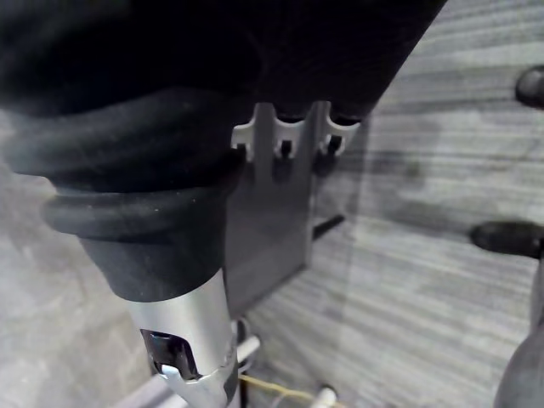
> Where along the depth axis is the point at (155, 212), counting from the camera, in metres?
0.055m.
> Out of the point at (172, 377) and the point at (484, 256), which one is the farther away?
The point at (484, 256).
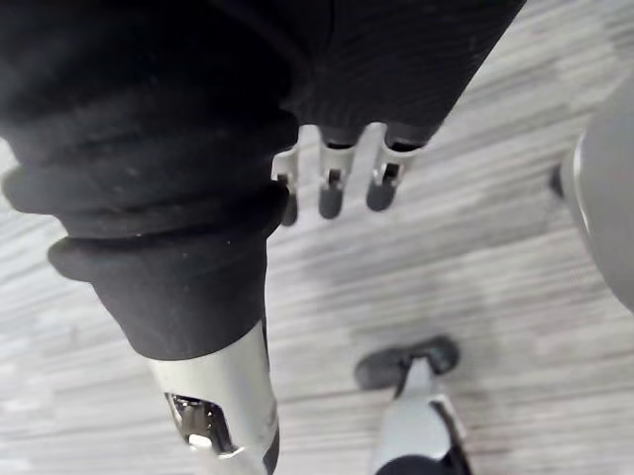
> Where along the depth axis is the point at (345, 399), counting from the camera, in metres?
0.578m.
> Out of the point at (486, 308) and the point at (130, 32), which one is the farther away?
The point at (486, 308).
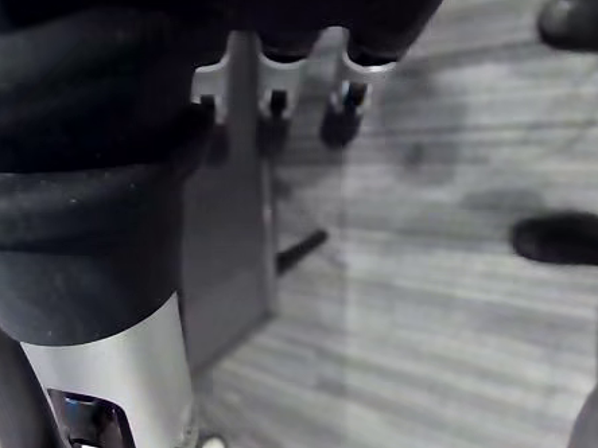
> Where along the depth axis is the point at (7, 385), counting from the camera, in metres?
0.292m.
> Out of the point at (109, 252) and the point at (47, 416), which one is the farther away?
The point at (47, 416).
